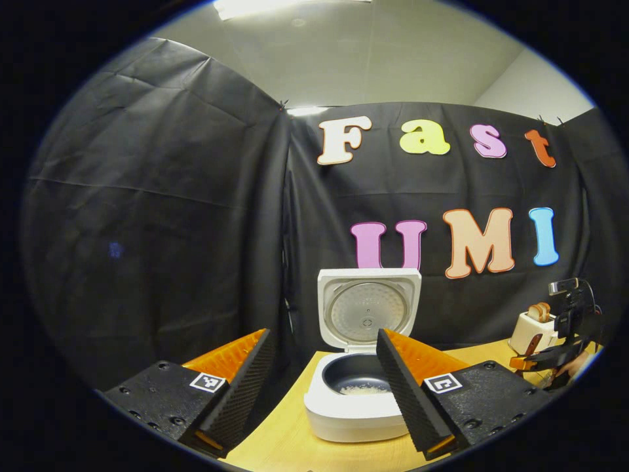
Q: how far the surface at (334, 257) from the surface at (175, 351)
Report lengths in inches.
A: 28.5 inches
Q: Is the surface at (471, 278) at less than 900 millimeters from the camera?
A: yep
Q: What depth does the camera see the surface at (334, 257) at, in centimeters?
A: 89.3 centimeters
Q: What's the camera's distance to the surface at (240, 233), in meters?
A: 0.681 meters
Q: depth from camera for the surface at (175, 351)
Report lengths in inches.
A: 14.6 inches
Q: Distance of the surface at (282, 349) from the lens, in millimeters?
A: 798 millimeters
